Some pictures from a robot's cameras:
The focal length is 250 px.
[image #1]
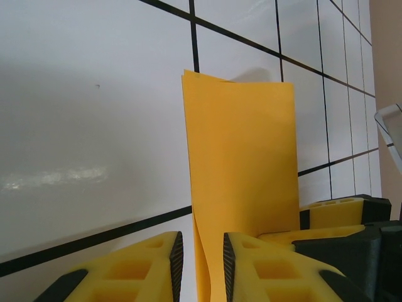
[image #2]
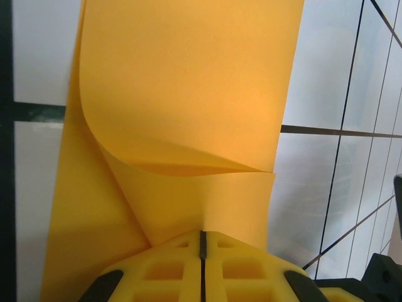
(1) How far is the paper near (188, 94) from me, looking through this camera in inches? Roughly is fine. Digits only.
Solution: 3
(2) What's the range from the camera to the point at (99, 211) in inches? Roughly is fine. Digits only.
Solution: 3
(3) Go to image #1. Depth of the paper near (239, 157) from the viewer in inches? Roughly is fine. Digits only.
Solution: 6
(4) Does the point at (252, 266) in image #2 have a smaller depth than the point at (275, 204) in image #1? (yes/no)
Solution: Yes
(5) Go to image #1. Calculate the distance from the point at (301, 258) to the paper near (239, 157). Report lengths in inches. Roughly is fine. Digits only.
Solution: 4
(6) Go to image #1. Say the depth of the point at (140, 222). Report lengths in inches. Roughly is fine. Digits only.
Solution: 4
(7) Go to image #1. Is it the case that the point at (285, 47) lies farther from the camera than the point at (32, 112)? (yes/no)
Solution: Yes
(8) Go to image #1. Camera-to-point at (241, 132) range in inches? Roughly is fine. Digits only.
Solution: 6
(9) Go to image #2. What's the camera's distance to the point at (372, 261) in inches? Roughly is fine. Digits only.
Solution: 6
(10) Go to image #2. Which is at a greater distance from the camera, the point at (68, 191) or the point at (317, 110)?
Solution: point at (317, 110)
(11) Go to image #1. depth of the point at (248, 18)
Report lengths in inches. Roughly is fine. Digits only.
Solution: 7
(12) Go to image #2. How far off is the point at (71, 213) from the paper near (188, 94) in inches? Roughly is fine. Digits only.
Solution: 2
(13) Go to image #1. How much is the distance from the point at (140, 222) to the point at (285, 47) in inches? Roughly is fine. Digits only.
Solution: 7
